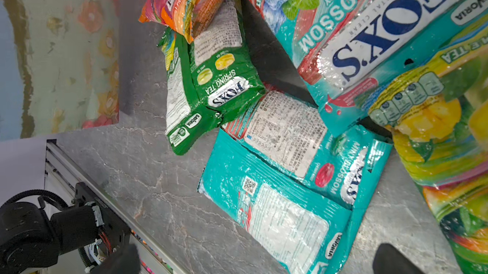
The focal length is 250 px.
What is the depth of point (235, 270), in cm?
25.9
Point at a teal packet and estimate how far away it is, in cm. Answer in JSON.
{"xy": [304, 228], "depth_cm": 18.4}
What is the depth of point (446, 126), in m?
0.129
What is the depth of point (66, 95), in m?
0.293
